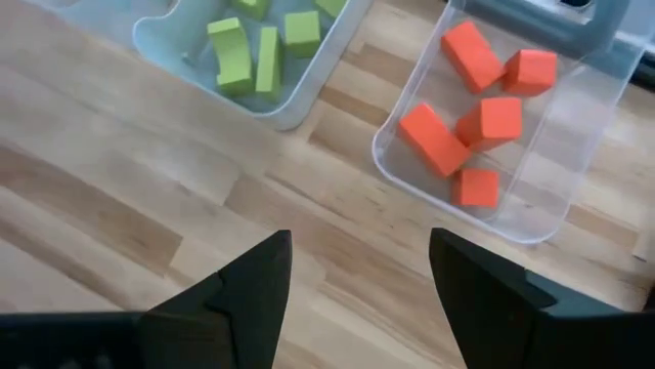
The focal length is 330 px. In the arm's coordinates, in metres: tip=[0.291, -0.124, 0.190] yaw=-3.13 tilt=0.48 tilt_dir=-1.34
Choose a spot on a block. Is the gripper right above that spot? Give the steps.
Block: at (472, 56)
Going straight down, the gripper lands at: (369, 228)
Error right in the image ≈ 0.093 m
Error up in the image ≈ 0.154 m
Image right, in the arm's axes = (cos(yaw), sin(yaw)) = (cos(-3.13), sin(-3.13)) = (-1.000, -0.012)
Image up, in the arm's axes = (-sin(yaw), cos(yaw)) = (0.012, -1.000)
Move = error right × image right + error up × image up = 0.093 × (-1.000, -0.012) + 0.154 × (0.012, -1.000) = (-0.091, -0.155) m
New position = tip + move = (0.291, -0.124) + (-0.091, -0.155) = (0.200, -0.279) m
Length of the move = √((-0.091)² + (-0.155)²) = 0.180 m
Lined up (within 0.02 m)? 0.180 ≥ 0.02, so no
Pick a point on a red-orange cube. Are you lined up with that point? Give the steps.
Red-orange cube: at (530, 67)
Going straight down, the gripper lands at: (369, 228)
Error right in the image ≈ 0.136 m
Error up in the image ≈ 0.136 m
Image right, in the arm's axes = (cos(yaw), sin(yaw)) = (cos(-3.13), sin(-3.13)) = (-1.000, -0.012)
Image up, in the arm's axes = (-sin(yaw), cos(yaw)) = (0.012, -1.000)
Move = error right × image right + error up × image up = 0.136 × (-1.000, -0.012) + 0.136 × (0.012, -1.000) = (-0.134, -0.138) m
New position = tip + move = (0.291, -0.124) + (-0.134, -0.138) = (0.157, -0.262) m
Length of the move = √((-0.134)² + (-0.138)²) = 0.192 m
Lined up (within 0.02 m)? 0.192 ≥ 0.02, so no
